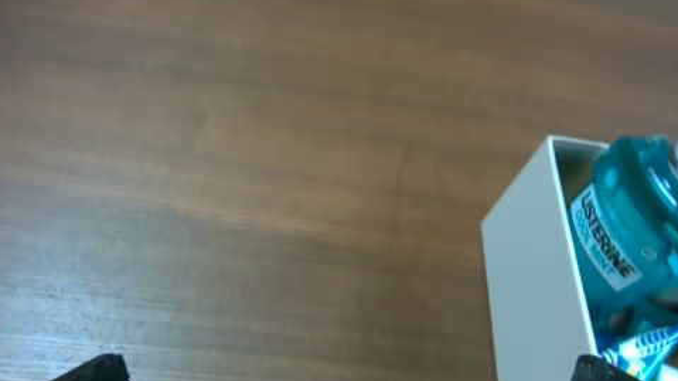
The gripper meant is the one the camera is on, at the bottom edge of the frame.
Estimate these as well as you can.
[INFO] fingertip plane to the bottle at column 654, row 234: 11.9 cm
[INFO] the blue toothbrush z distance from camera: 27.4 cm
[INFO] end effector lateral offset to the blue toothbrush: 17.3 cm to the right
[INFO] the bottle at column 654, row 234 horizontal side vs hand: right
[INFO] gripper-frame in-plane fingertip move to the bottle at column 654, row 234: 14.4 cm to the right, then 3.1 cm down
